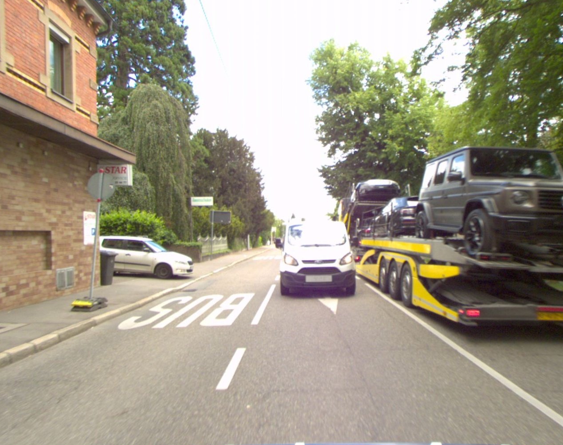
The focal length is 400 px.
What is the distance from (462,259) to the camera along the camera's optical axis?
5.67 m

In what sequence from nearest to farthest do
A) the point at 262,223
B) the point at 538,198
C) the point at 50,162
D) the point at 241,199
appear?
the point at 538,198
the point at 50,162
the point at 241,199
the point at 262,223

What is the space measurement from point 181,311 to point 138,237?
973 centimetres

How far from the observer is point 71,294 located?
1047 centimetres

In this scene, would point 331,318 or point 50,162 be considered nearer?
point 331,318

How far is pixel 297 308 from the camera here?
916cm

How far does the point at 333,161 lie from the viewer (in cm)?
3327

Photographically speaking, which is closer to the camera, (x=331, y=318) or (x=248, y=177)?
(x=331, y=318)

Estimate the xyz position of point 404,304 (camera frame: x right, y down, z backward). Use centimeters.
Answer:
(271, 178, -857)

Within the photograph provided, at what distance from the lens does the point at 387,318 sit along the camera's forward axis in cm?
801

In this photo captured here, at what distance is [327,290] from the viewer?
10431mm

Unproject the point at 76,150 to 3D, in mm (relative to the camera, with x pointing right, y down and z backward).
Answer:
(-4817, -1675, -9910)

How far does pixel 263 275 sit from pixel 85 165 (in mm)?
8380

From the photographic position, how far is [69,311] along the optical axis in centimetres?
822

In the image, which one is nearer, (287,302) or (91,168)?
(287,302)

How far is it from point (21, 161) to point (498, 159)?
32.0 feet

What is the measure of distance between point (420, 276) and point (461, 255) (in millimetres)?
1686

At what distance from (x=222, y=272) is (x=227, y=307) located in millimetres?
9881

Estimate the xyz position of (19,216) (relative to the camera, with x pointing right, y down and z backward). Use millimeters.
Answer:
(-5423, -107, -8722)

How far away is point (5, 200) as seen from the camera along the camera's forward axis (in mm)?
8325

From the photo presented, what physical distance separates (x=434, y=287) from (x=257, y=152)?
39.9 m

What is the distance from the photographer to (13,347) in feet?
20.1

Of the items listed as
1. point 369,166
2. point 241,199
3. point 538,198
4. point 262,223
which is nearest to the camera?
point 538,198
